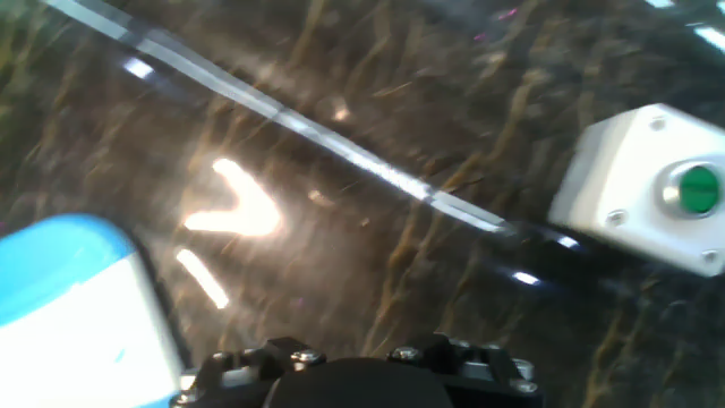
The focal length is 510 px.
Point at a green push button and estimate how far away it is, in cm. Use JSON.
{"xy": [698, 181], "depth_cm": 24.7}
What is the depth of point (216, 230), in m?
0.339
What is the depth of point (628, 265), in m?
0.332
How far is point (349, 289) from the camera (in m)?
0.336
